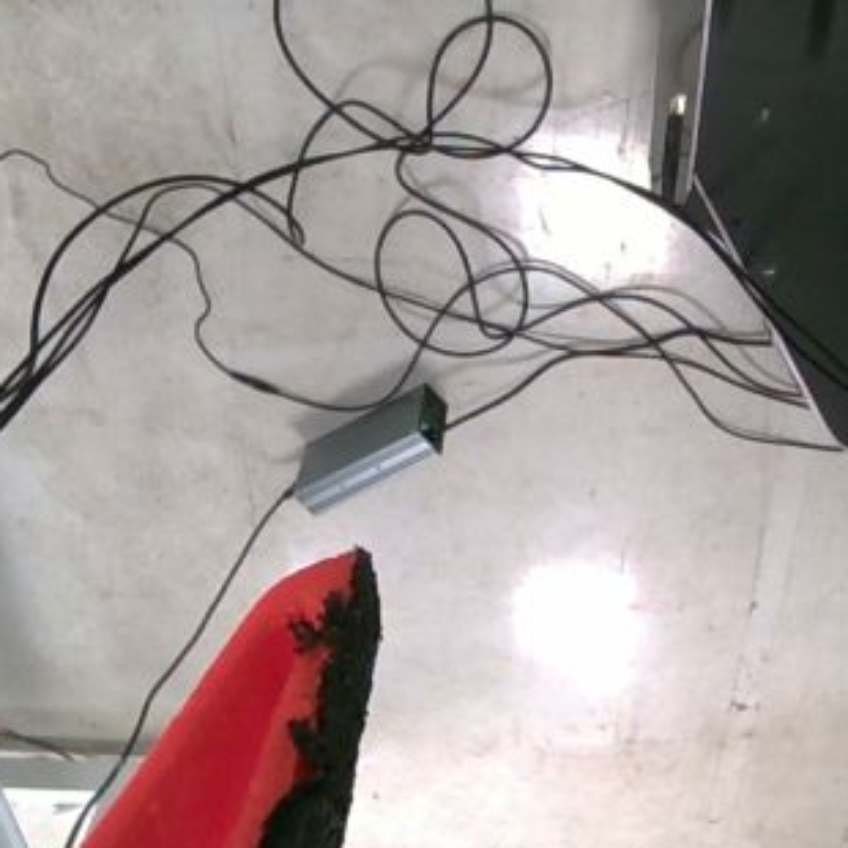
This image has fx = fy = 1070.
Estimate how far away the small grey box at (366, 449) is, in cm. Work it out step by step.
Actual size ≈ 22.0 cm
Opposite edges: (292, 488), (443, 411)
Size in the image = √((443 − 292)² + (488 − 411)²) = 169 px
Depth = focal length × actual size / size in the image = 1070 × 22.0 / 169 = 139.3 cm
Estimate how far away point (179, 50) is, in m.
1.11
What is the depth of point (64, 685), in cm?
175.9
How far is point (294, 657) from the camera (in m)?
0.08
